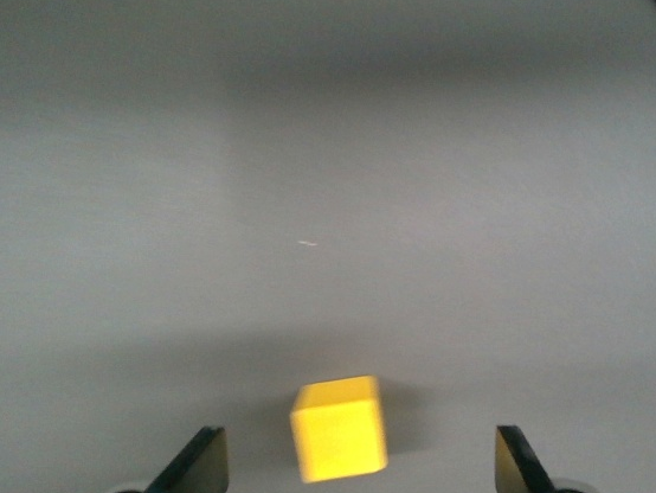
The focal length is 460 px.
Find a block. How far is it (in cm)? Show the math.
Location: (340, 428)
Edge pixels: (331, 380), (346, 476)
Size in the image = √((346 − 331)² + (476 − 380)²) = 97 px
Real size ≈ 6.6 cm
Distance from the camera = focal length × real size ÷ size in the image = 460 × 6.6 ÷ 97 = 31.3 cm
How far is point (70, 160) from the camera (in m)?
0.313
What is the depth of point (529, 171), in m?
0.328
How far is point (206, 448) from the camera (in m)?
0.136
